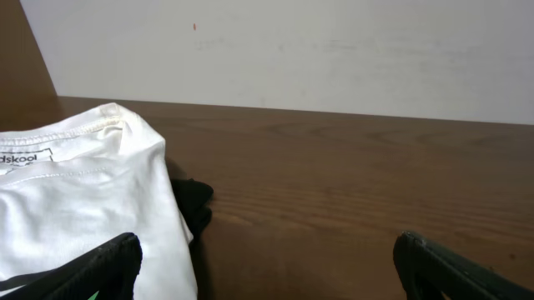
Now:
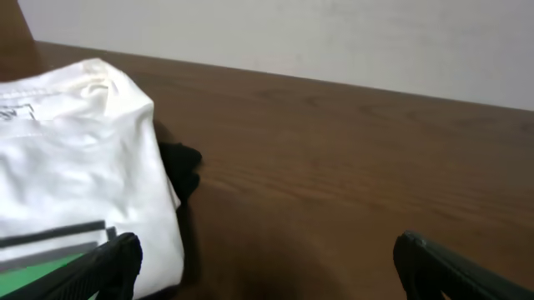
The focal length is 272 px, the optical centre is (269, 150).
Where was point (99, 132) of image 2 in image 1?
[113, 169]
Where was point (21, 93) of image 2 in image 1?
[42, 139]
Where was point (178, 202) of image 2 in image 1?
[190, 236]
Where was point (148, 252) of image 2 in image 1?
[159, 287]
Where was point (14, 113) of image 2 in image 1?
[35, 158]
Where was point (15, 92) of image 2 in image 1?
[37, 137]
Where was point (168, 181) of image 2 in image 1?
[180, 214]
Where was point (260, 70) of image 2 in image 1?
[267, 106]
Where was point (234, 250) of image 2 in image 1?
[249, 285]
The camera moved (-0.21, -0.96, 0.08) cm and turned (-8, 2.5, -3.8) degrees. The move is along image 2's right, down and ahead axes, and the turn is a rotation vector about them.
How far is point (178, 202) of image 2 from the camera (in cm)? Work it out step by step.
Match in image 1: (190, 236)
Lens distortion: small
With the camera's turn undone = (190, 236) rotated by (8, -2.5, 3.8) degrees = (176, 191)
Shift in y = 191 - 202 = -11 px
Pixels from centre = 191 - 150 = 41 px
Depth = (focal length * move down - pixels from centre * move ahead) / shift = (272 * (-0.96) - 41 * 0.08) / (-11) = (-261.12 - 3.28) / (-11) = -264.4 / (-11) = 24.0 cm
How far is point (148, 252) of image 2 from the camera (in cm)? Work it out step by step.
Match in image 1: (159, 287)
Lens distortion: small
With the camera's turn undone = (159, 287) rotated by (8, -2.5, 3.8) degrees = (144, 237)
Shift in y = 237 - 252 = -15 px
Pixels from centre = 237 - 150 = 87 px
Depth = (focal length * move down - pixels from centre * move ahead) / shift = (272 * (-0.96) - 87 * 0.08) / (-15) = (-261.12 - 6.96) / (-15) = -268.08 / (-15) = 17.9 cm
